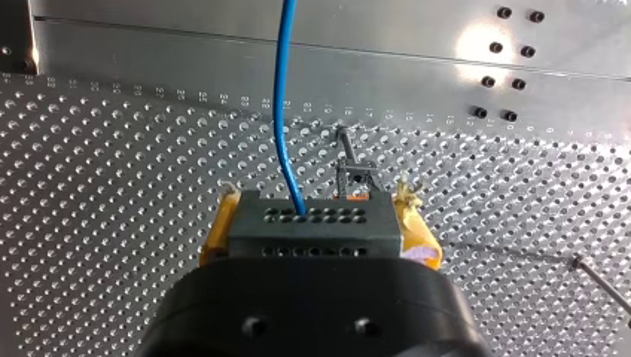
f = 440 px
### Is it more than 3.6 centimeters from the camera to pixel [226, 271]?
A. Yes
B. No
A. Yes

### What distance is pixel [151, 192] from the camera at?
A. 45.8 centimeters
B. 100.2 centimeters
A. 45.8 centimeters

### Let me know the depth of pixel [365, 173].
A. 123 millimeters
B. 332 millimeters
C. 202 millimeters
B. 332 millimeters

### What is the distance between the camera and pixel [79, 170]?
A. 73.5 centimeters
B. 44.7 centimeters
B. 44.7 centimeters

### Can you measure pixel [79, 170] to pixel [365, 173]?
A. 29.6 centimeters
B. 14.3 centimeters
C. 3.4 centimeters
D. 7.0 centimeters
A. 29.6 centimeters

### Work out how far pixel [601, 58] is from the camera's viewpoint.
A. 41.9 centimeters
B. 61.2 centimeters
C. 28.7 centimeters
A. 41.9 centimeters

